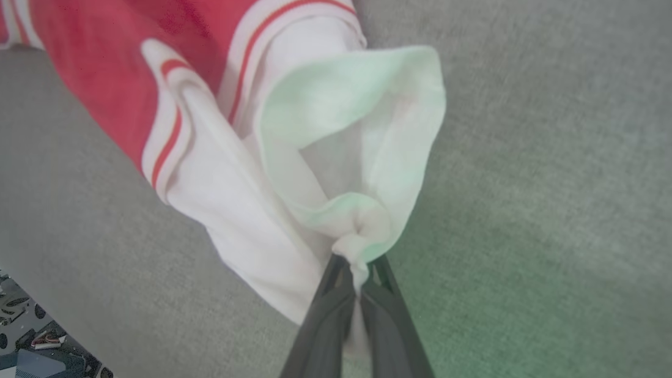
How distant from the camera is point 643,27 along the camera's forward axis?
10.1cm

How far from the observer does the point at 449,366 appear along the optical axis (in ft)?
0.373

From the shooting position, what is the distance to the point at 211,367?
0.144m

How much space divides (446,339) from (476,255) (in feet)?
0.115

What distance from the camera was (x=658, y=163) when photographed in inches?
3.81

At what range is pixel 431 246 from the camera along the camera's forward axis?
4.63 inches

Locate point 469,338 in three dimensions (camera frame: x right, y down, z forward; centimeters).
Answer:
(5.2, 5.8, 11.2)

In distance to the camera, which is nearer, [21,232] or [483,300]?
[483,300]

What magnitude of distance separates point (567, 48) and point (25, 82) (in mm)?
293

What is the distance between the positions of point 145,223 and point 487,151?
164 mm

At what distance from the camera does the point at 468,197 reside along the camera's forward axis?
11.4cm

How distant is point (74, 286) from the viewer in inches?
6.75

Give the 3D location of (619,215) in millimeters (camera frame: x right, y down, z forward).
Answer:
(101, 9, 100)

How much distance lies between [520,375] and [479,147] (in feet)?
0.287

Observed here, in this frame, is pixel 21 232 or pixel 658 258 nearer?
pixel 658 258

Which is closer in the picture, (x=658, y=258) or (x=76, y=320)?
(x=658, y=258)

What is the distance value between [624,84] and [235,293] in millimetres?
179

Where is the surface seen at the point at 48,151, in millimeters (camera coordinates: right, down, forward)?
(-169, -22, 179)

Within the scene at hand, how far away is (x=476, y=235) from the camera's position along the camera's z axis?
0.113 meters

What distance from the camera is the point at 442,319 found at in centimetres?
11.5

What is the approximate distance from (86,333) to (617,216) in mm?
260
